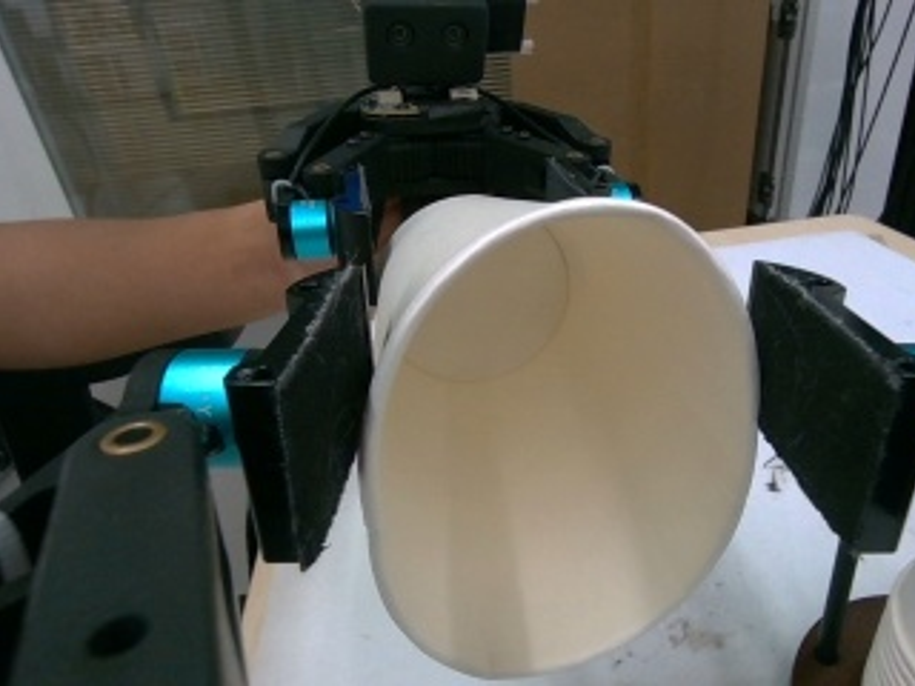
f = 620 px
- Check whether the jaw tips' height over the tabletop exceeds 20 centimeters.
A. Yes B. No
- B
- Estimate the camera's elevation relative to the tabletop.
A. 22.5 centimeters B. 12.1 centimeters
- A
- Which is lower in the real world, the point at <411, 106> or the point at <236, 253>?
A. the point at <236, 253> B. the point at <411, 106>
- A
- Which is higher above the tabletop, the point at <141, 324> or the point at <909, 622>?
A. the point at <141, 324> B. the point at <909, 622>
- A
